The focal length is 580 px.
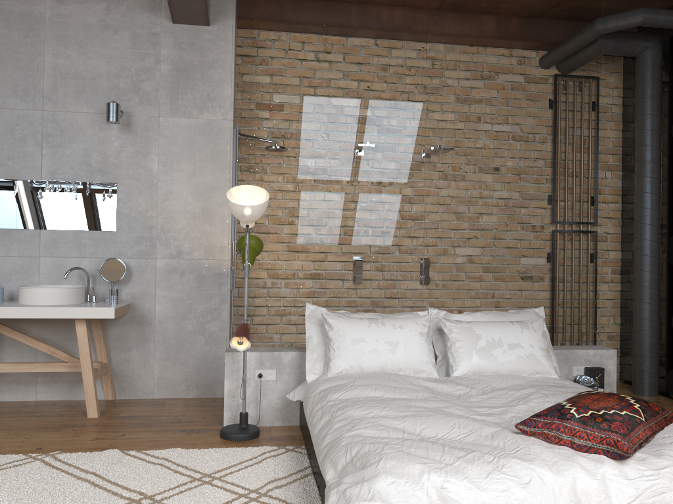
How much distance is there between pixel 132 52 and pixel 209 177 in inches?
45.1

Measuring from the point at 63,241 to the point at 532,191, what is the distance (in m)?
3.61

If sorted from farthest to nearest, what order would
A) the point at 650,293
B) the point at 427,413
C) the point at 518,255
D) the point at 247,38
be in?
the point at 650,293 → the point at 518,255 → the point at 247,38 → the point at 427,413

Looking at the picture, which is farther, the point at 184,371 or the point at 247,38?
the point at 184,371

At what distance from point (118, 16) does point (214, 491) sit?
145 inches

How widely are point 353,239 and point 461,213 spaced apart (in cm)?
84

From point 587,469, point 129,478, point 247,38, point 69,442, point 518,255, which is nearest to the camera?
point 587,469

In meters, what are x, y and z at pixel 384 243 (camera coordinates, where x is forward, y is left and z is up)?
(4.23, -0.35, 0.06)

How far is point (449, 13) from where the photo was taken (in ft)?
14.2

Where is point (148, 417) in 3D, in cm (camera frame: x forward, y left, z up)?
(404, 131, -115)

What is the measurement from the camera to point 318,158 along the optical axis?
4164 millimetres

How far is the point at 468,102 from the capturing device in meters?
4.33

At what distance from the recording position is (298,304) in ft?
13.6

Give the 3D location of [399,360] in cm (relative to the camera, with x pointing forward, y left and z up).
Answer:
(358, -39, -67)

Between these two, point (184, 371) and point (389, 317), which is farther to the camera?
point (184, 371)

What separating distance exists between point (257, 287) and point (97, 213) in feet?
4.87

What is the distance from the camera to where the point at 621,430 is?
2224mm

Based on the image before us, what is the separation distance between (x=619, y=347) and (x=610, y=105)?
2349mm

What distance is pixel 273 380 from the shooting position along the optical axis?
3.90m

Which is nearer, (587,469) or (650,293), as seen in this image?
(587,469)

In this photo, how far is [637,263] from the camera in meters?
5.01

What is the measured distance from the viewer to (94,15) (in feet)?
14.9

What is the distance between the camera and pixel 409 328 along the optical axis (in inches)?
145
